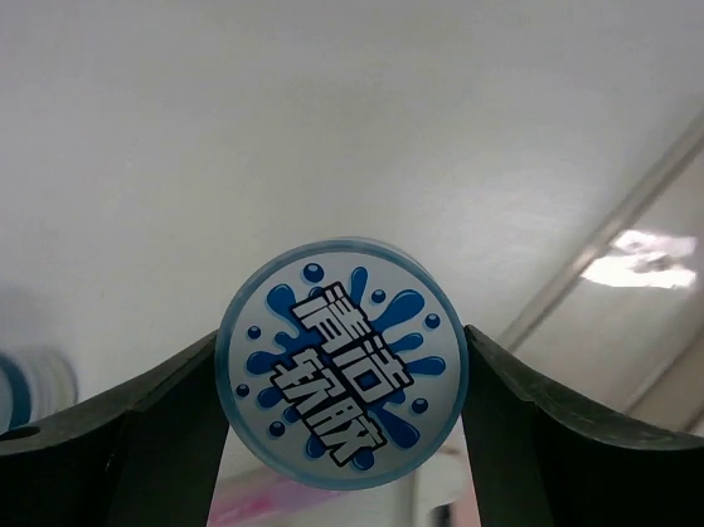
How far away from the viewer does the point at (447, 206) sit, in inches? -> 11.8 in.
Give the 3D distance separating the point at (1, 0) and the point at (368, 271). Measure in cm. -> 39.0 cm.
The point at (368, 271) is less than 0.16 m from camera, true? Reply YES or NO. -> YES.
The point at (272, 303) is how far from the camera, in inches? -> 4.8 in.
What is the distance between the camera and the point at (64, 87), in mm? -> 339 mm.
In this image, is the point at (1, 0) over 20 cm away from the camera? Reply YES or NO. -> YES.
